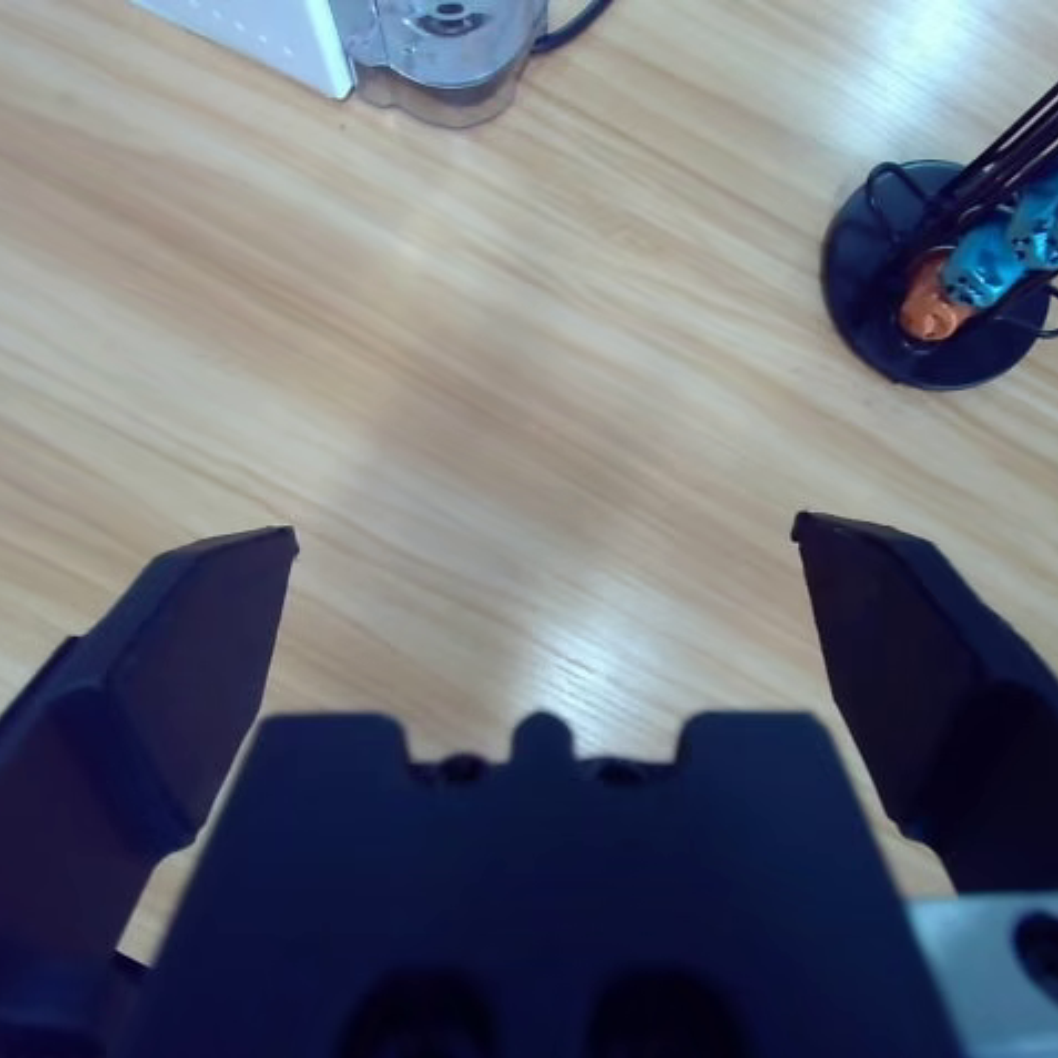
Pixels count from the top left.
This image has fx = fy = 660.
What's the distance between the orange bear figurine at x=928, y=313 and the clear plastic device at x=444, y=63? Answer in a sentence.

The clear plastic device at x=444, y=63 lies at a distance from the orange bear figurine at x=928, y=313 of about 22.7 cm.

